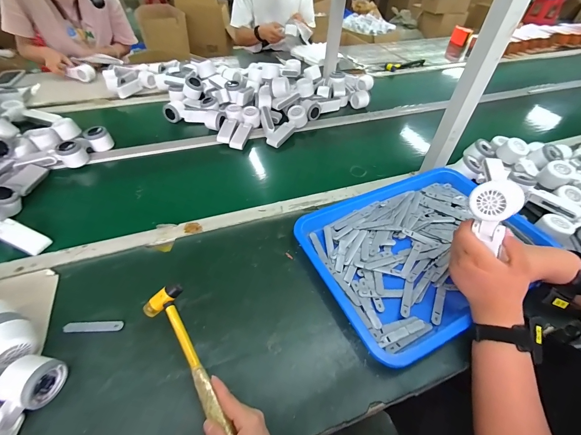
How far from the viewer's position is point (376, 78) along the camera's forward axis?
133.0 centimetres

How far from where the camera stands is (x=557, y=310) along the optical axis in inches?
18.65

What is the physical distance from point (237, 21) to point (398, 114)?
3.658 ft

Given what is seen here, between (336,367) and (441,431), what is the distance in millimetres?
273

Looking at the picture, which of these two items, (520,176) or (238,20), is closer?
(520,176)

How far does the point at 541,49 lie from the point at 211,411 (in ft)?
7.71

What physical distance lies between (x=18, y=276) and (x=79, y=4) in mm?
1303

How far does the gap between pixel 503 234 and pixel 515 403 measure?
0.23 metres

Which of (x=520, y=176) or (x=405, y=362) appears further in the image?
(x=520, y=176)

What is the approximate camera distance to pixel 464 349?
44.2cm

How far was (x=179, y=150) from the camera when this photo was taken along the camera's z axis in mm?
808

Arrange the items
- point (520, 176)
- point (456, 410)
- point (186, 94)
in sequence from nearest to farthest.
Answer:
point (456, 410)
point (520, 176)
point (186, 94)

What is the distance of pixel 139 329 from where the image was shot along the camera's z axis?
459 mm

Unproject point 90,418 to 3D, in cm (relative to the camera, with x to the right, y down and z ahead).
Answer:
(-27.8, 28.0, 38.4)

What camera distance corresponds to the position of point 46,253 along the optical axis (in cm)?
55.8

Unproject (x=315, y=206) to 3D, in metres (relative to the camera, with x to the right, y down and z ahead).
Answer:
(0.061, -0.028, 0.670)

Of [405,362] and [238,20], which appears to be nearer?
[405,362]

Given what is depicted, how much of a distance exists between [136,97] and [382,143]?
39.83 inches

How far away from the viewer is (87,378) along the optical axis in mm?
415

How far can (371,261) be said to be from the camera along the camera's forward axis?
549 millimetres

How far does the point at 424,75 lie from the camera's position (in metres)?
1.36

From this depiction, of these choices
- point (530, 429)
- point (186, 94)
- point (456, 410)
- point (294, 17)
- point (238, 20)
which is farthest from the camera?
point (238, 20)

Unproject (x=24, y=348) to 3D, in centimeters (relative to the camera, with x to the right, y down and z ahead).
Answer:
(-39.6, 19.5, 41.0)
